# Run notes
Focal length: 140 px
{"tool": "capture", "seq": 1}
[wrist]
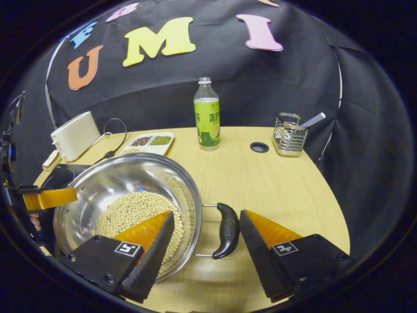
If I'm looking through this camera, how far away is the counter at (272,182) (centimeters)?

26.2cm.

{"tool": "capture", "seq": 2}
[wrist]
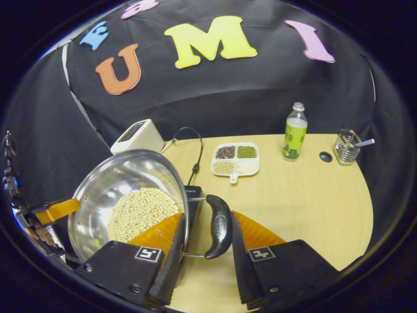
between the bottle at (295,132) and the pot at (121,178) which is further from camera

The bottle.

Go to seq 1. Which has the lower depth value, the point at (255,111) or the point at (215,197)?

The point at (215,197).

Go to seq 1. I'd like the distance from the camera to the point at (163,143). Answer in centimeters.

41.2cm.

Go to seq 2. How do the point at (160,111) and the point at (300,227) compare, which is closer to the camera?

The point at (300,227).

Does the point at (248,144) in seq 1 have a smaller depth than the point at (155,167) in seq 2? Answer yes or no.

No.

